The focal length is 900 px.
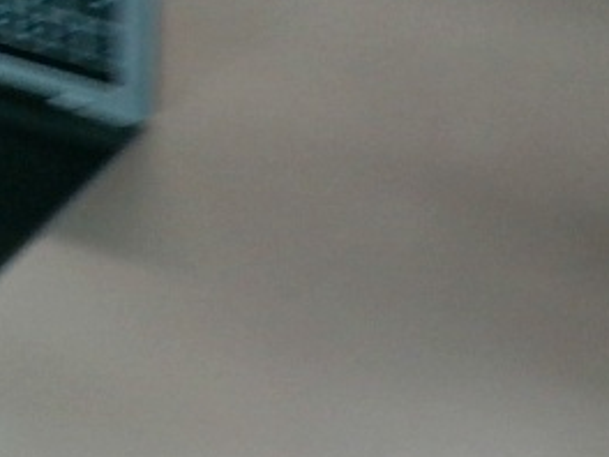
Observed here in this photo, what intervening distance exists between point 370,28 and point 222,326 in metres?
0.194

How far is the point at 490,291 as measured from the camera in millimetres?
441

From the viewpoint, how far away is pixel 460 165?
1.363 feet

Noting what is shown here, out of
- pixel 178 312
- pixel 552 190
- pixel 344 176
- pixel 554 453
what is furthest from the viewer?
pixel 178 312

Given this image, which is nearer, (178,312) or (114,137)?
(114,137)

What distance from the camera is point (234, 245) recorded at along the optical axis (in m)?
0.479

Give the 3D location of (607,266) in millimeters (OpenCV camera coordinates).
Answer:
(145, 18, 414)

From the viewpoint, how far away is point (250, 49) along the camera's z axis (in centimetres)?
42.4

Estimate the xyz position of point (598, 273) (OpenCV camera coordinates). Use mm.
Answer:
(141, 21, 416)

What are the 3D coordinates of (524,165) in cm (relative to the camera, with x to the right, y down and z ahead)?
(10.1, -2.9, 40.5)

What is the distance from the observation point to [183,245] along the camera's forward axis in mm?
490

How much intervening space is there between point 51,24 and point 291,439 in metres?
0.264

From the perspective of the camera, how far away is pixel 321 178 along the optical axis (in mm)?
443

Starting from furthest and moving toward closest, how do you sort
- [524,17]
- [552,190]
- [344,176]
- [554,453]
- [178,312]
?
[178,312]
[554,453]
[344,176]
[552,190]
[524,17]

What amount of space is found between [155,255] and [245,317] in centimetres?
6.0

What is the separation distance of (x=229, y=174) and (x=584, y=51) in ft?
0.601

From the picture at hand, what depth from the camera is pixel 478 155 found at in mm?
410

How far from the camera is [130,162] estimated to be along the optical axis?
476 mm

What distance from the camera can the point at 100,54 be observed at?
442 mm

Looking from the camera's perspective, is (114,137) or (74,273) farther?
(74,273)

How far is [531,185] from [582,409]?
0.131m

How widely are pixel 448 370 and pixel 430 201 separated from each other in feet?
0.326

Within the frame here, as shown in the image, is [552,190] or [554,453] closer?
[552,190]
